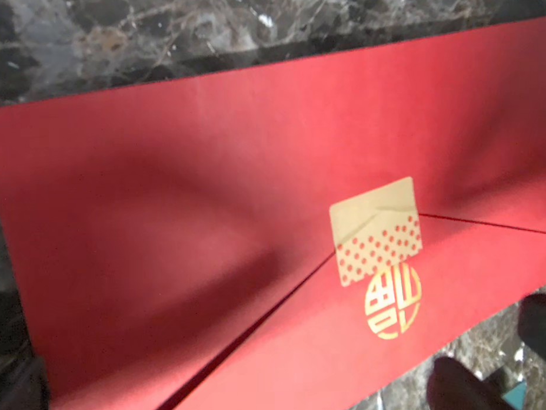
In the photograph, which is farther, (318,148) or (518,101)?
(518,101)

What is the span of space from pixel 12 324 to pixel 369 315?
0.108 metres

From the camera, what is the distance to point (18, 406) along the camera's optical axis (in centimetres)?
8.5

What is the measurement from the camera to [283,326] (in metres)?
0.128

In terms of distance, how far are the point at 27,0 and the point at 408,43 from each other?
111 millimetres

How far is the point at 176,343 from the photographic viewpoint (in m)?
0.111

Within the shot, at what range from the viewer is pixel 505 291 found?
182mm

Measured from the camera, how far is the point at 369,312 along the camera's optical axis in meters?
0.145

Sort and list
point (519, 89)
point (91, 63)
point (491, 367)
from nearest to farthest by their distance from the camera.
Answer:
point (91, 63)
point (519, 89)
point (491, 367)

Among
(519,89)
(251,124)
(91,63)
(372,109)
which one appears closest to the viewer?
(91,63)

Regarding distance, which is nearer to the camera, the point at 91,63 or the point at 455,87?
the point at 91,63

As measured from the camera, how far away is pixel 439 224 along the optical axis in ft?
0.510

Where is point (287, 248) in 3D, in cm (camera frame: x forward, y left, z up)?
(12.3, -0.3, -1.1)

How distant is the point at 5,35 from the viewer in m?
0.077

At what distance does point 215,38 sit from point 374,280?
92mm

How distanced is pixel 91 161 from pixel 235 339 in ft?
0.208

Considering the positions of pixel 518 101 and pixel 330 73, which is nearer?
pixel 330 73

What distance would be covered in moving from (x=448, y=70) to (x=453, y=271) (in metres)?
0.070

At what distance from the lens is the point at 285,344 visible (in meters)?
0.130

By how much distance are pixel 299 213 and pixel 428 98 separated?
0.061 meters

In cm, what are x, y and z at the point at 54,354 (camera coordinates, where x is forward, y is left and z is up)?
(9.5, 5.3, -3.4)

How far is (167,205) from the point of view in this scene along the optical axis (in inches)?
3.99

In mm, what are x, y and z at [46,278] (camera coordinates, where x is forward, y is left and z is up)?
(90, 54, -16)
